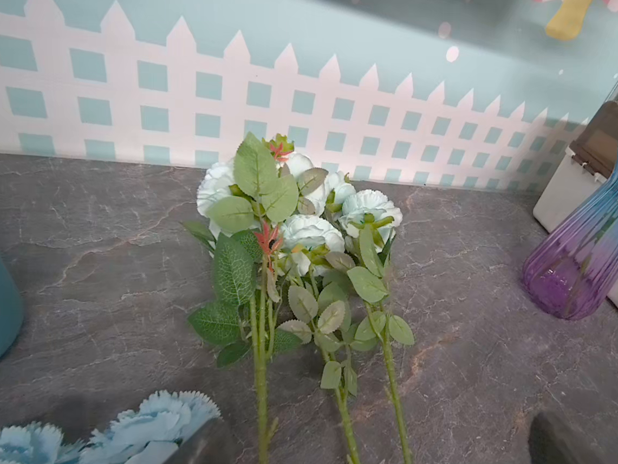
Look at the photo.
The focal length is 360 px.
Of the two, point 276,412 and point 292,111, which one is farther back?
1) point 292,111
2) point 276,412

1

does point 559,8 exceed 80 centimeters in distance from the camera
1) No
2) Yes

1

Tell me the distance between point 251,47 and point 145,172.
1) 19.0 centimeters
2) 36.0 centimeters

1

Is the separation between point 496,307 and the camera under 70 centimeters?
1) No
2) Yes

2

